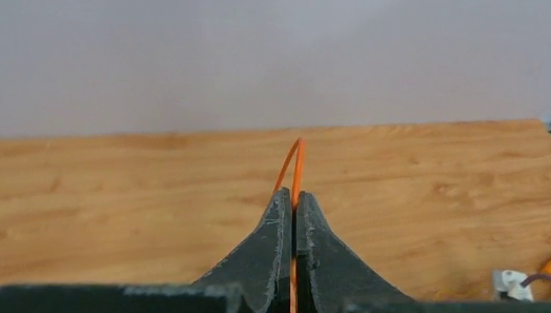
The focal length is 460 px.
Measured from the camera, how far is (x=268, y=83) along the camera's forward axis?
705 millimetres

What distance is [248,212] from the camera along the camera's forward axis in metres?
0.710

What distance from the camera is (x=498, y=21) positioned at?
69.7cm

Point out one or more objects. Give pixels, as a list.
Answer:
- single orange strand (300, 156)

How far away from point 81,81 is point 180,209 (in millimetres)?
224

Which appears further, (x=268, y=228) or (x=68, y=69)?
(x=68, y=69)

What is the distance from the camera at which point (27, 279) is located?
0.583 m

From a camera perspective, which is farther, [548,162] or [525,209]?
[548,162]

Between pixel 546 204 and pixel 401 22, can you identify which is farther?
pixel 546 204

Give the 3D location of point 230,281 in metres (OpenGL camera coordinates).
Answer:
(-0.008, -0.022, -0.081)

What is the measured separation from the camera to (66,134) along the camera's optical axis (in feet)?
2.295

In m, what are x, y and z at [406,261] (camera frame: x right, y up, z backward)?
(0.213, -0.170, -0.730)

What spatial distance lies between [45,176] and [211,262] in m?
0.267

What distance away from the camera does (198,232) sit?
0.672m

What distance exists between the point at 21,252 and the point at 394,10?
0.594 metres

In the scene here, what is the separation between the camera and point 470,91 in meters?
0.856

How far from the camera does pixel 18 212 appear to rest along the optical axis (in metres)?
0.626

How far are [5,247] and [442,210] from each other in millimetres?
678
